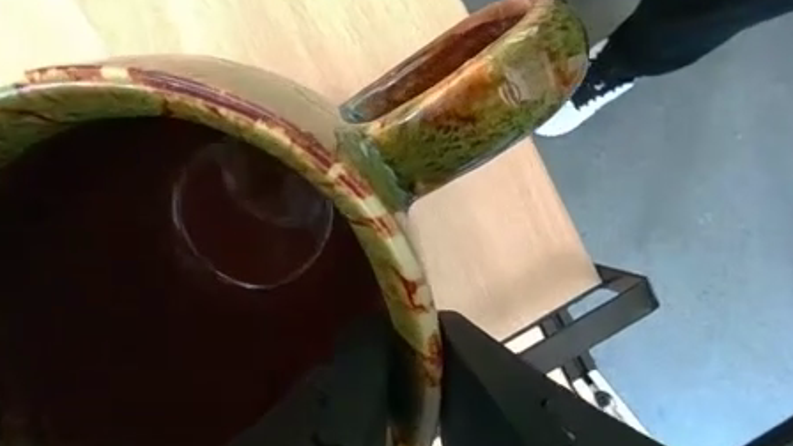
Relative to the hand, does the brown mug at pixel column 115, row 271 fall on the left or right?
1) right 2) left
2

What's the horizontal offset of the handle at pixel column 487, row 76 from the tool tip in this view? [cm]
Right by 1.0cm.

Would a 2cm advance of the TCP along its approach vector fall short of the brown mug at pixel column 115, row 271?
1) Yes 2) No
1

